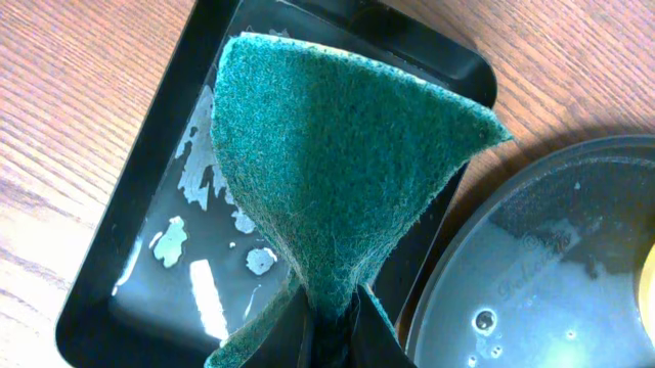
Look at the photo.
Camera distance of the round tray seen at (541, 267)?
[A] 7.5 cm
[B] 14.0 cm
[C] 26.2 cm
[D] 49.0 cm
[C]
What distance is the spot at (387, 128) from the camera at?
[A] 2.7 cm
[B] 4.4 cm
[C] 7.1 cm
[C]
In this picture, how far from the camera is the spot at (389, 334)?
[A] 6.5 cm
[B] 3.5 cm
[A]
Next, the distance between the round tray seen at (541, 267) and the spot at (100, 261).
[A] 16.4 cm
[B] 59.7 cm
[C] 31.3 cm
[C]
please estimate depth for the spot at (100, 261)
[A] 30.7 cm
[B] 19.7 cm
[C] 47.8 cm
[B]
